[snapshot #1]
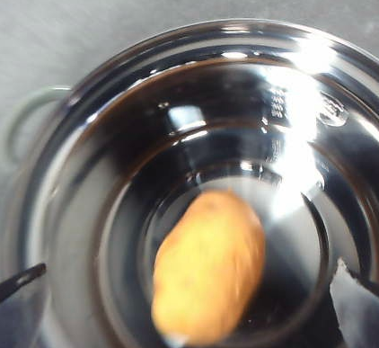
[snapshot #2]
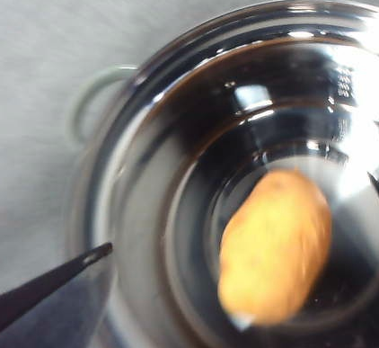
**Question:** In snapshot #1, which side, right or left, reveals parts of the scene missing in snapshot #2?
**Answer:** right

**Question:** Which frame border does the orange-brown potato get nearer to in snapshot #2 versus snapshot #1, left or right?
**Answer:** right

